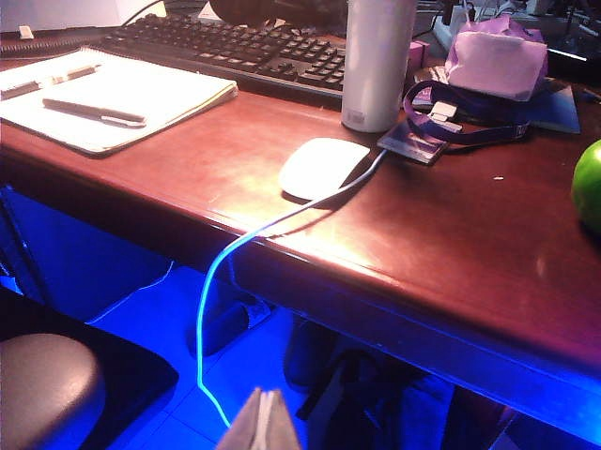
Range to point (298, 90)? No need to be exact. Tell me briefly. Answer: Somewhere near 22 in.
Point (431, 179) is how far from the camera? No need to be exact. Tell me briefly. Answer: About 16 in from the camera.
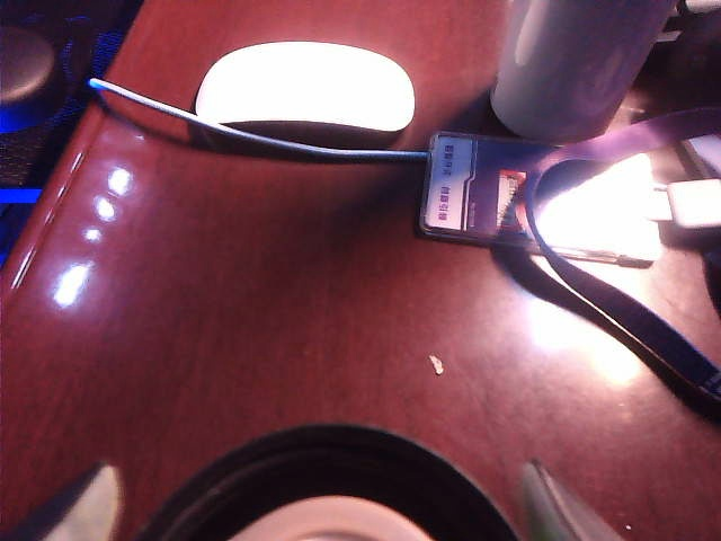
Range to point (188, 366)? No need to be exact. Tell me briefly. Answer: Somewhere near 8 in.
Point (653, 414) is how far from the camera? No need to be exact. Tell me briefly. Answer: About 8 in from the camera.
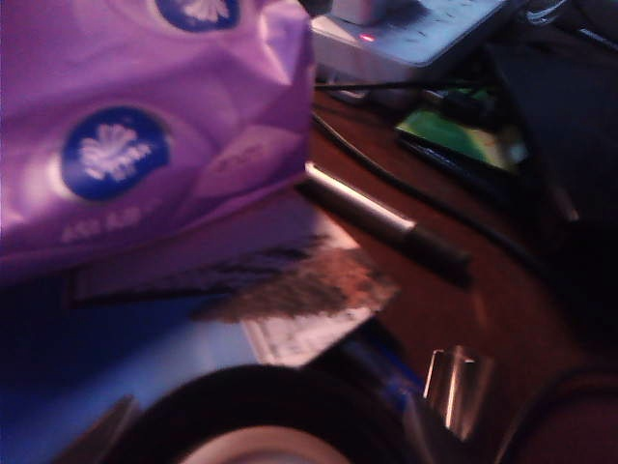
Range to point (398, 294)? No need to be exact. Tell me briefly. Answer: Somewhere near 5 in.
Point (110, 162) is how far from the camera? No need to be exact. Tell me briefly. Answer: About 4 in from the camera.
